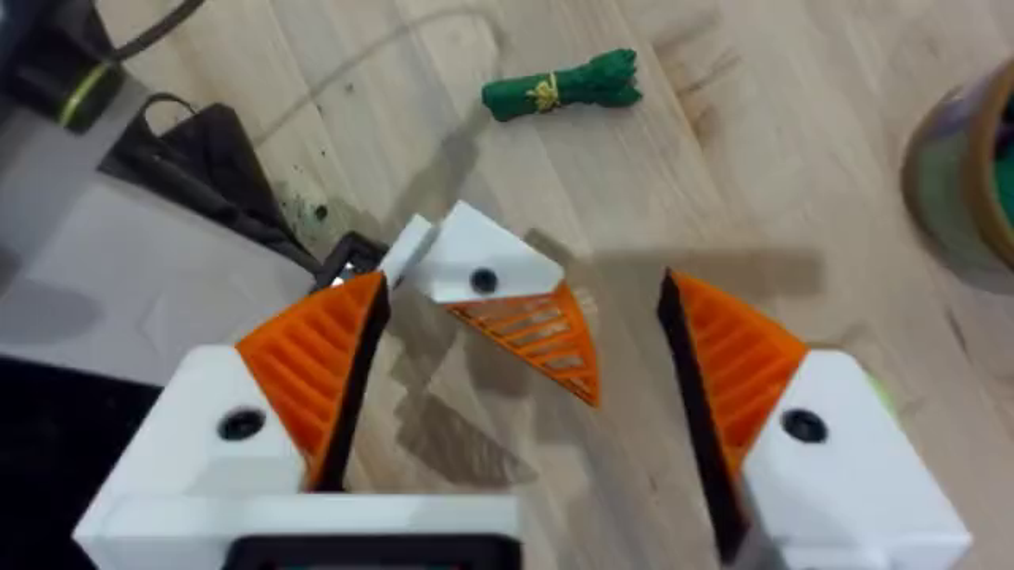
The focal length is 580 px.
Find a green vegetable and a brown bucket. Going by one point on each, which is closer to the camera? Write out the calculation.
Green vegetable: pixel (563, 84), depth ≈ 37.2 cm
Brown bucket: pixel (967, 174), depth ≈ 27.9 cm
Depths: 27.9 < 37.2
Closer to the camera: brown bucket
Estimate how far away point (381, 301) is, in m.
0.173
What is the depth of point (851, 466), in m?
0.107
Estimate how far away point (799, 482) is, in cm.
10.5
